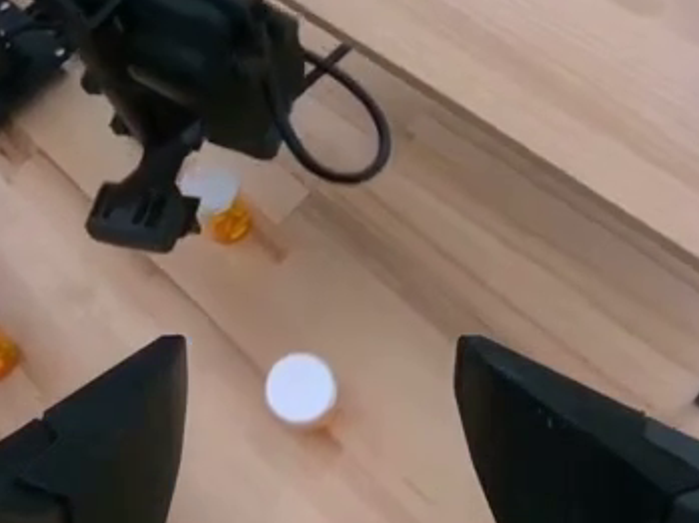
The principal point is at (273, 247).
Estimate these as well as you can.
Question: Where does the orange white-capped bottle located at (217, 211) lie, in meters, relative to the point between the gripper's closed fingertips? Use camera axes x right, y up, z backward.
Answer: (-0.048, 0.047, -0.397)

